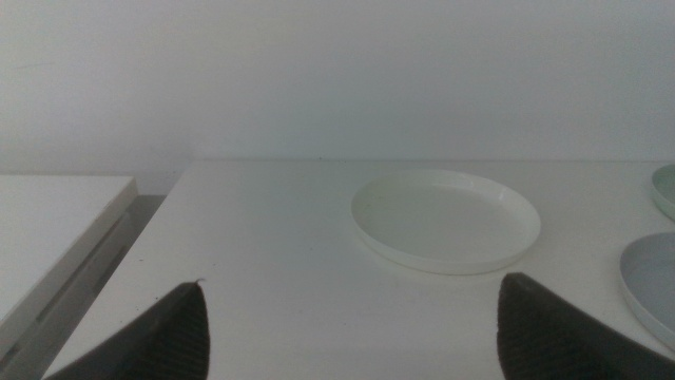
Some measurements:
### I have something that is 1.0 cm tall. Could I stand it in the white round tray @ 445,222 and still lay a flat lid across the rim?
yes

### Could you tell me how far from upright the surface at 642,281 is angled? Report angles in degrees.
89 deg

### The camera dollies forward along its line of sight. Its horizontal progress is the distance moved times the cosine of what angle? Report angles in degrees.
27 deg

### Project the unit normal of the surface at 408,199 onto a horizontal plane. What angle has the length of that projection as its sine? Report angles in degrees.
1 deg

